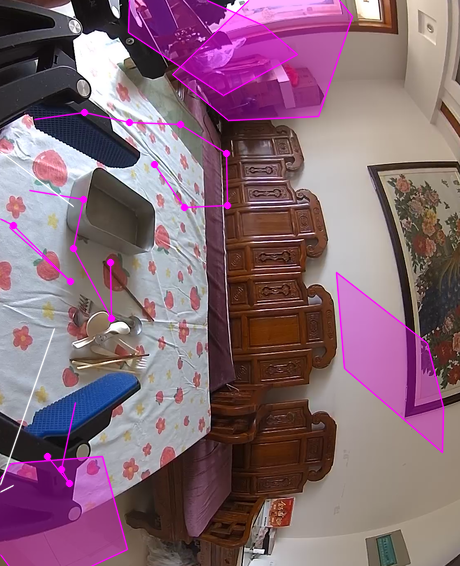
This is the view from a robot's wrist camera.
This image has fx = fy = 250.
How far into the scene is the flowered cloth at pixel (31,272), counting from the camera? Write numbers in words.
Twenty-nine centimetres
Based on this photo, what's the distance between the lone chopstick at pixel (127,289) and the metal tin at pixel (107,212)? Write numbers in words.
Seventeen centimetres
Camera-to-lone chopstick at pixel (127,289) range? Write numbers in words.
Fifty-two centimetres
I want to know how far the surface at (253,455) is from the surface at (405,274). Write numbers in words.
One hundred fifty centimetres
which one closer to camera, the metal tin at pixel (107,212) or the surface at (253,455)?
The metal tin at pixel (107,212)
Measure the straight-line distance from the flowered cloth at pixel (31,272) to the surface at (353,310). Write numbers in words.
One hundred sixty-two centimetres
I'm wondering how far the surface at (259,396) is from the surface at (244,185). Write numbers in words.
One hundred forty centimetres
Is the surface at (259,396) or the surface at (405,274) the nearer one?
The surface at (259,396)
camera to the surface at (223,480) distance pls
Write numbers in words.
One hundred eleven centimetres
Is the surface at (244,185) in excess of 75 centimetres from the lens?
Yes
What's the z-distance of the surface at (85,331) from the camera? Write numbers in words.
Thirty-nine centimetres
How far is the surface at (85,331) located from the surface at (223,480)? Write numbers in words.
One hundred twenty-eight centimetres
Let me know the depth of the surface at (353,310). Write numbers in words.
One hundred forty-eight centimetres
